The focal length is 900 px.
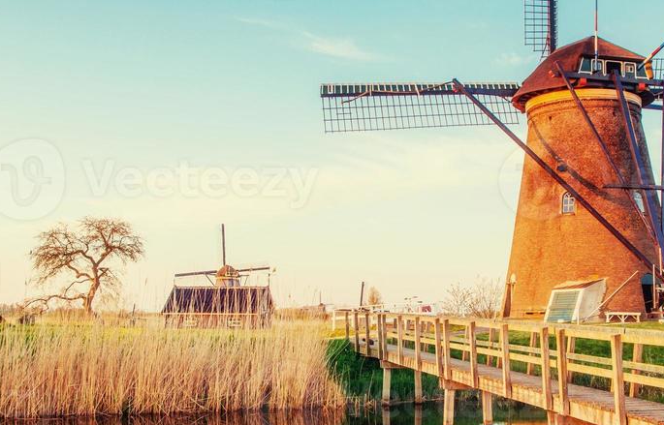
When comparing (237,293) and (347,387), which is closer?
(347,387)

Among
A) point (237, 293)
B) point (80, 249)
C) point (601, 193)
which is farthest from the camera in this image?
point (80, 249)

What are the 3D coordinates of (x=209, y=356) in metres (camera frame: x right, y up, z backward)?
(-2.14, -2.56, -16.08)

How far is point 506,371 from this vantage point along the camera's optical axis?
1051 centimetres

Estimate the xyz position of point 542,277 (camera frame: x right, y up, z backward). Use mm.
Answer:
(4683, -1447, -19787)

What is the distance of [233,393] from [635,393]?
314 inches

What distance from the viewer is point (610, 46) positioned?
2013cm

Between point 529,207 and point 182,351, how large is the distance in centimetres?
890

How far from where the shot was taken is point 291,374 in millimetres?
16113

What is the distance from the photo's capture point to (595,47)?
19.9 metres

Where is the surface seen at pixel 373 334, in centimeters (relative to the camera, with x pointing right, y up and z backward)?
(101, -292, -2150)

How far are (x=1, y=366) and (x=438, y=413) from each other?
8.07m

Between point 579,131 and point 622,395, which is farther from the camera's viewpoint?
point 579,131

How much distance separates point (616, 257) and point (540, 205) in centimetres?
210

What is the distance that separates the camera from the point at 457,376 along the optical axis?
13.5 metres

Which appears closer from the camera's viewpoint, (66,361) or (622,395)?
(622,395)

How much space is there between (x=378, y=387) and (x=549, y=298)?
4.24 meters

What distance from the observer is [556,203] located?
1977 cm

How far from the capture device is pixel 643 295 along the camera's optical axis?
19072 millimetres

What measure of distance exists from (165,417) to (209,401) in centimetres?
79

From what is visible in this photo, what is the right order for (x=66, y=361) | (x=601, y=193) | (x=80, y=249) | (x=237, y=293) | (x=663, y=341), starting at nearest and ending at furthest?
(x=663, y=341) < (x=66, y=361) < (x=601, y=193) < (x=237, y=293) < (x=80, y=249)

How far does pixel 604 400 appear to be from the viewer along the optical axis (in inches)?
382

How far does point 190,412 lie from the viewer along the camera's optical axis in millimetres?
15624
